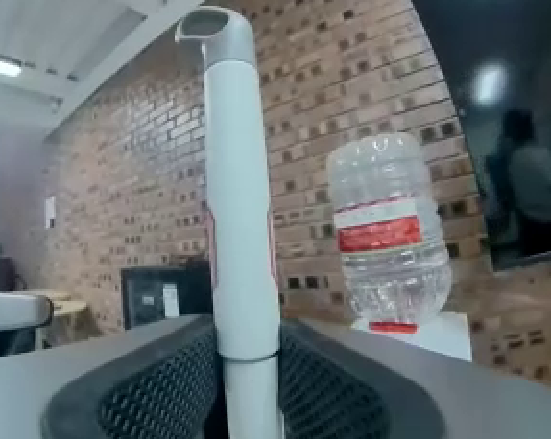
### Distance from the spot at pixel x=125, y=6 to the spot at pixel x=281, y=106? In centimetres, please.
It's about 179.0 centimetres.

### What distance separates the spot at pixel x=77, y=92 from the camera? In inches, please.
91.8 inches.

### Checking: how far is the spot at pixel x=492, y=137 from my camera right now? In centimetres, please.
47.7 centimetres or so.

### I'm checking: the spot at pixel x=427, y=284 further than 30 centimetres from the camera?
yes

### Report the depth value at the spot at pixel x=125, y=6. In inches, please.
About 68.6 inches from the camera.

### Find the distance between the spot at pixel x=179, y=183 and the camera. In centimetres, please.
150.7 centimetres.

